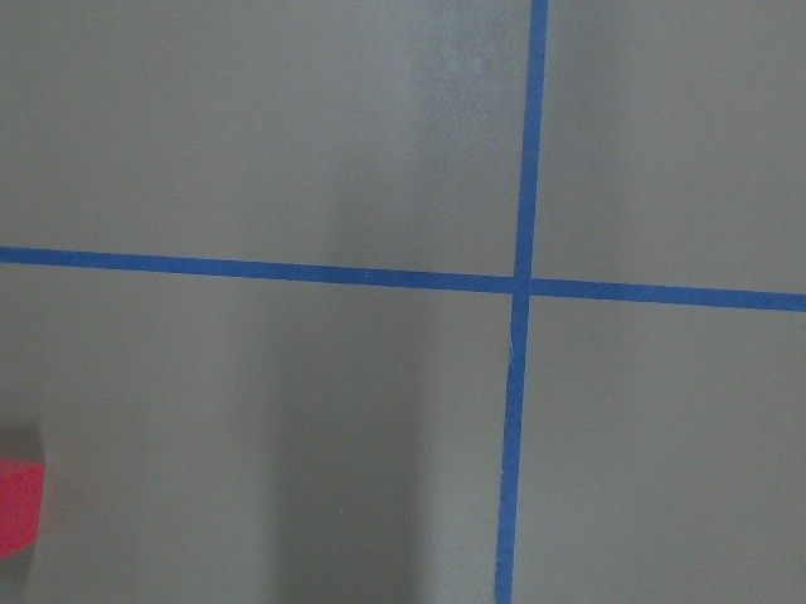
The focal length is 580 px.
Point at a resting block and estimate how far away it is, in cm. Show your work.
Position in the image: (20, 477)
Edge pixels: (22, 461), (22, 548)
Apparent span = 548 − 461 = 87 px
True span ≈ 5.1 cm
Depth = focal length × true span / apparent span = 580 × 5.1 / 87 = 34.0 cm
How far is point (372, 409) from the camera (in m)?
0.351
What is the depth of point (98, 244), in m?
0.370
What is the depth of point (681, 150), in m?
0.344
